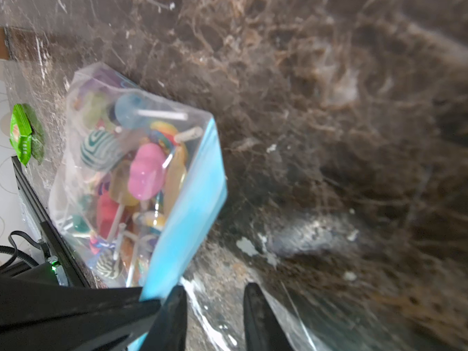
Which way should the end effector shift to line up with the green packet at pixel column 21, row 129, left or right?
left

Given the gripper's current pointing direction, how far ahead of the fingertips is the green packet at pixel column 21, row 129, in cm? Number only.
25

